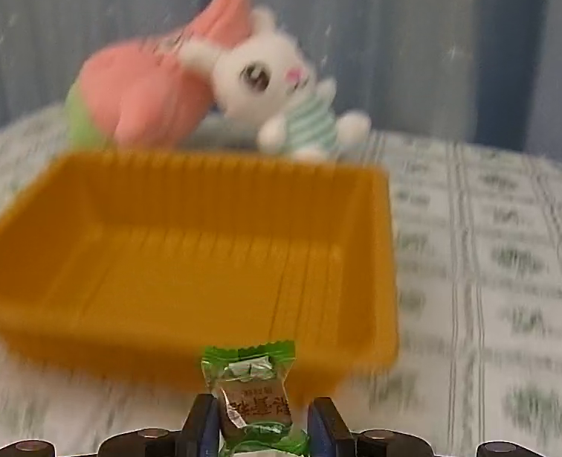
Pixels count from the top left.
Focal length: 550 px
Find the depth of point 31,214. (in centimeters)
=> 39.0 centimeters.
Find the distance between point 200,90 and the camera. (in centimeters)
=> 56.2 centimeters.
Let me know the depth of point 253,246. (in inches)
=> 17.8 inches.
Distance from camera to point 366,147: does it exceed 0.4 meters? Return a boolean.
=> True
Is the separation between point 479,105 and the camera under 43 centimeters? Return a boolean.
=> False
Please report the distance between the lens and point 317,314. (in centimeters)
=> 38.3 centimeters.
